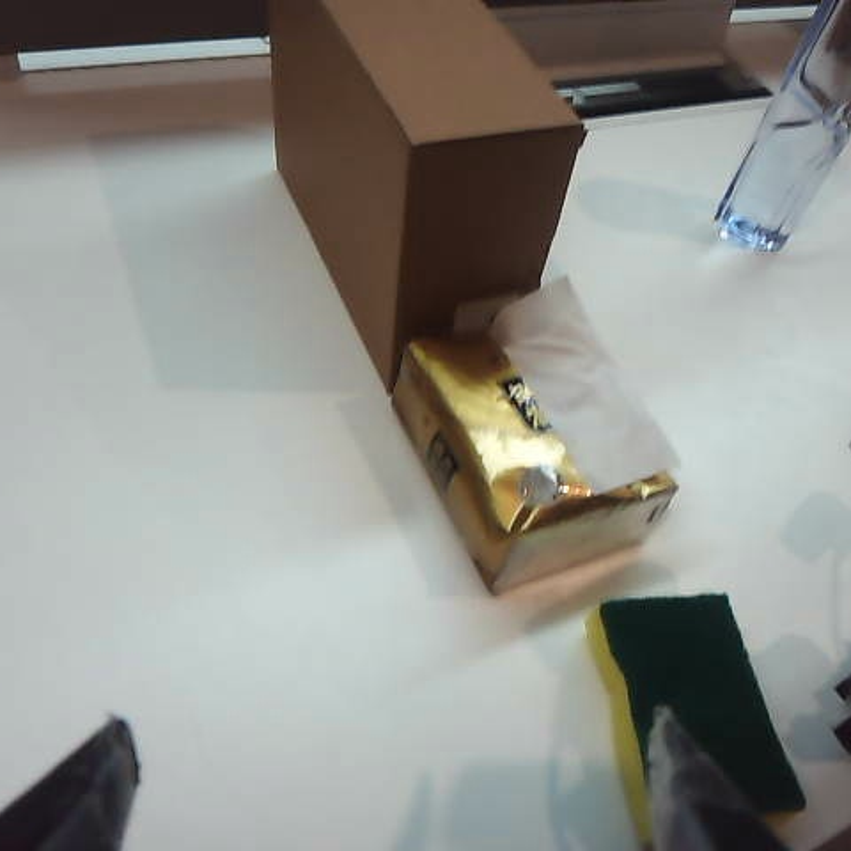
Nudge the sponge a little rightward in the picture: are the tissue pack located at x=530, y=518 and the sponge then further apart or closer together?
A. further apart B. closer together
A.
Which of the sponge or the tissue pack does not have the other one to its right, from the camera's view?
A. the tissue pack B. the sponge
B.
